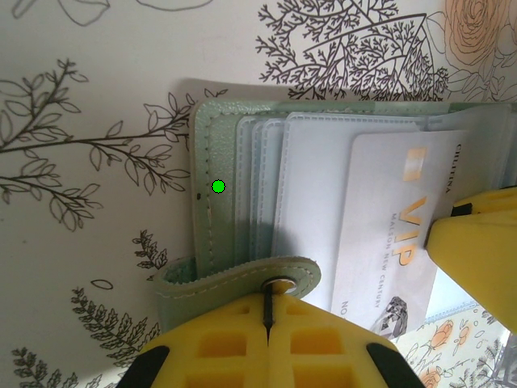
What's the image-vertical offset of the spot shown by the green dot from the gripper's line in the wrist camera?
A correction of 3.9 centimetres up.

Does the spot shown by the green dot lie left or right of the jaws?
Left, I think.

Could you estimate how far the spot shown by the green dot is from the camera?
The camera is 7.9 centimetres from the spot shown by the green dot.

